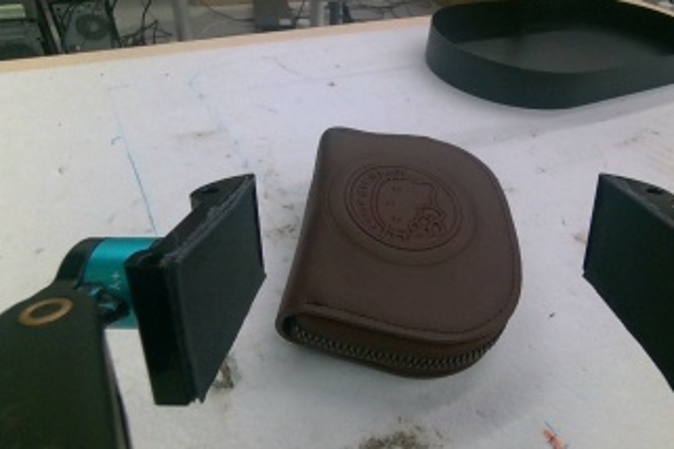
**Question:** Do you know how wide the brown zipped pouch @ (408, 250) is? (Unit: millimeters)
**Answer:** About 82 mm

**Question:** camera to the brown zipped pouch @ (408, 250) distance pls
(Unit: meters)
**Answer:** About 0.169 m

